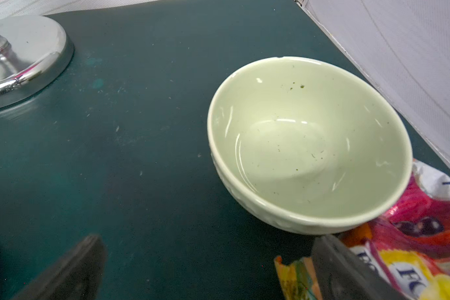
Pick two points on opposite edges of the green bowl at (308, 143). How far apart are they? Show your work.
Real size ≈ 11.8 cm
Edge pixels: (270, 57), (346, 230)
Size in pixels = √((346 - 270)² + (230 - 57)²) = 189 px
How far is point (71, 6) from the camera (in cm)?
37.3
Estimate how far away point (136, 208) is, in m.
0.173
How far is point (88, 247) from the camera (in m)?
0.089
